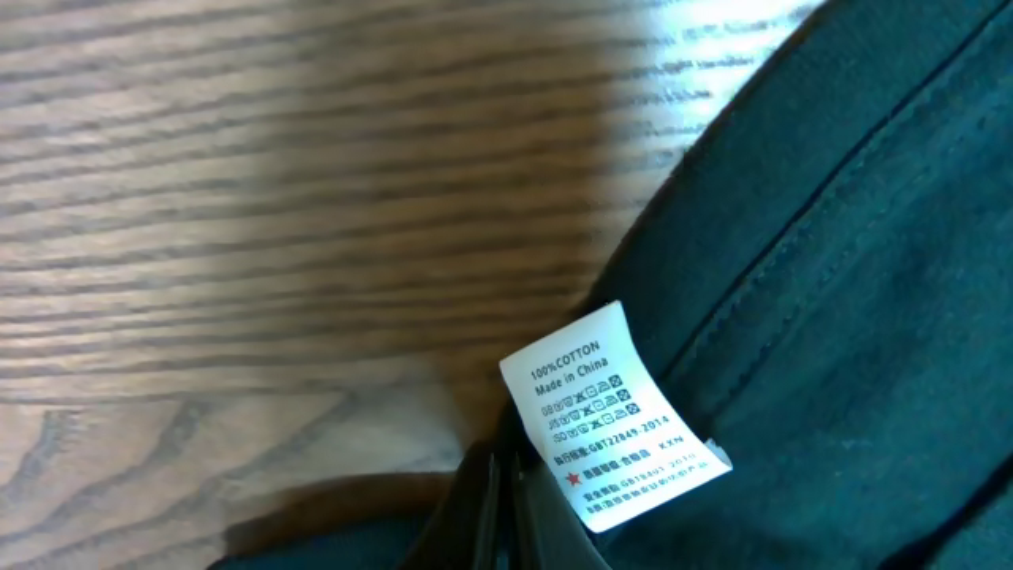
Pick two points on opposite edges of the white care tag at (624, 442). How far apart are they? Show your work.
True size ≈ 3.5 cm
Opposite edges: (555, 333), (662, 502)
Size in pixels = √((662 - 555)² + (502 - 333)²) = 200 px
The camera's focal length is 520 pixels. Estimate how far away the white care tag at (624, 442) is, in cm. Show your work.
Depth = focal length × true size / size in pixels = 520 × 3.5 / 200 = 9.1 cm
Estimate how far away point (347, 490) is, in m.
0.104
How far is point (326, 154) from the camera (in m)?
0.081
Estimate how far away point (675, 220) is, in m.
0.077
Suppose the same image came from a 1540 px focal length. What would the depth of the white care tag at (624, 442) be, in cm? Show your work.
Depth = focal length × true size / size in pixels = 1540 × 3.5 / 200 = 26.9 cm
